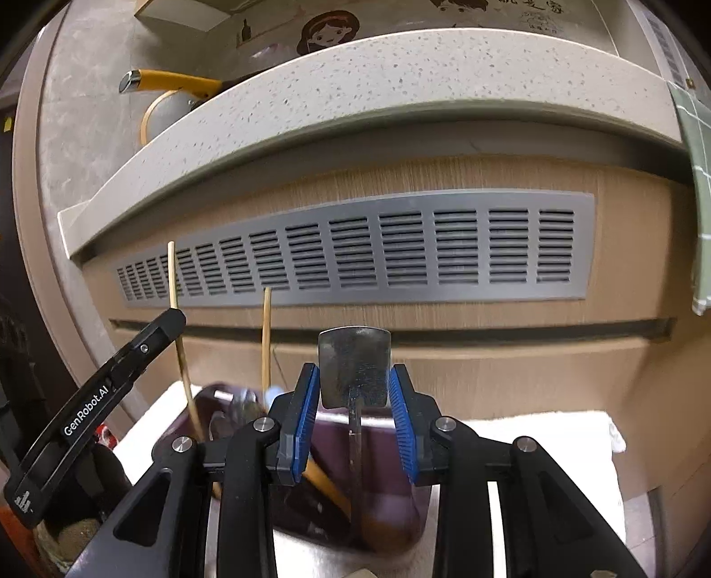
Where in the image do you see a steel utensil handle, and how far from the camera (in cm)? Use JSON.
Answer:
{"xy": [355, 365], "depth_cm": 11.8}

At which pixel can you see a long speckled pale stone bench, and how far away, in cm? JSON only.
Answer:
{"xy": [401, 77], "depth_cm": 12.1}

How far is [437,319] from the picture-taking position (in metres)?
0.203

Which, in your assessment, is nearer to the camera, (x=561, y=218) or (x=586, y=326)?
(x=561, y=218)

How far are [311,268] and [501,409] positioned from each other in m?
0.219

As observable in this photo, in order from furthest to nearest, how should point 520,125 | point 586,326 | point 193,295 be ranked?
point 193,295 → point 586,326 → point 520,125

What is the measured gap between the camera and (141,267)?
0.928 ft

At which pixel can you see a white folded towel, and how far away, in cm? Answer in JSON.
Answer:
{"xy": [553, 427], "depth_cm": 19.0}

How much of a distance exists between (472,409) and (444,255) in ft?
0.508

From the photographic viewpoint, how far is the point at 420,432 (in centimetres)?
7.7

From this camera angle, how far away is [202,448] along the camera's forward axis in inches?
2.67

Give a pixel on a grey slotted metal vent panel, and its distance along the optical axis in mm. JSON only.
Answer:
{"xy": [356, 252], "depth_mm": 198}

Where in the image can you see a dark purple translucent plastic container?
[383,504]

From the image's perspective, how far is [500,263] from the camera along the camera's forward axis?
17.2cm

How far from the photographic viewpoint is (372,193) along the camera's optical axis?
7.04 inches

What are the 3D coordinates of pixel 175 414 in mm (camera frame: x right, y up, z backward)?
(-252, -172, -297)

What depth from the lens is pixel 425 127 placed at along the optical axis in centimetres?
15.0

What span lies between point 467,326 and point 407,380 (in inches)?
4.39

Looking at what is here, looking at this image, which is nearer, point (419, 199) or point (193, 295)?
point (419, 199)

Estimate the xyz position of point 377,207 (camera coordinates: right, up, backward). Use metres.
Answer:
(0.015, 0.055, -0.180)

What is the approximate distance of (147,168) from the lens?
7.47 inches

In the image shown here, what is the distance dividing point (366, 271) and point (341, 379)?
0.332 feet
